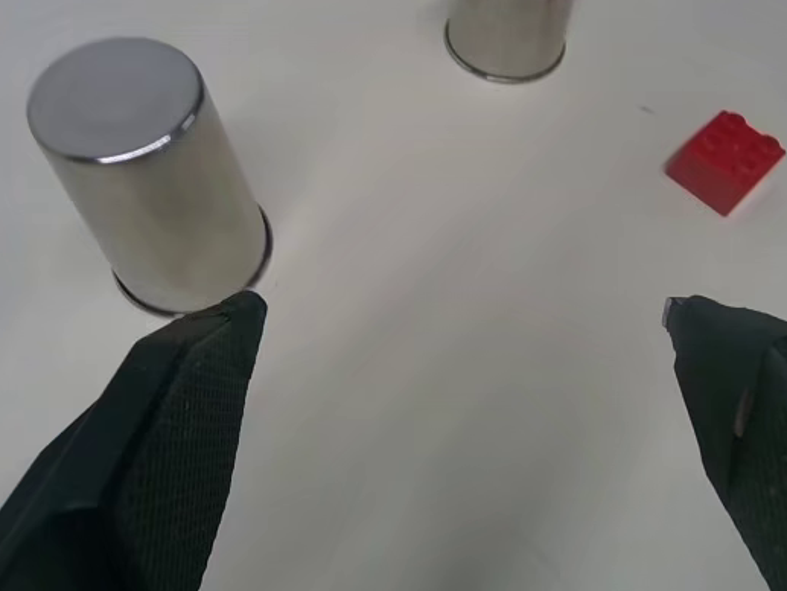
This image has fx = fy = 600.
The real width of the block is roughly 1.4 inches.
